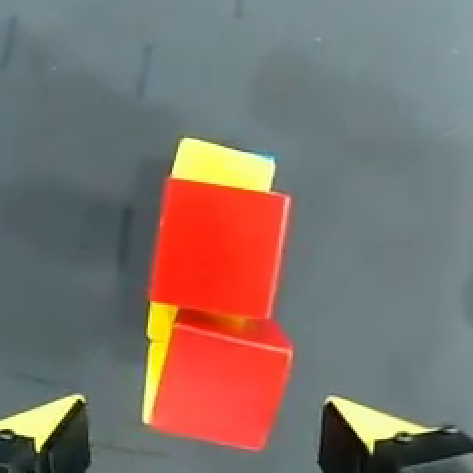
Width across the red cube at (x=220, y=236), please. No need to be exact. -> ~29 mm
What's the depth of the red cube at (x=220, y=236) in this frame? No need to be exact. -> ~97 mm
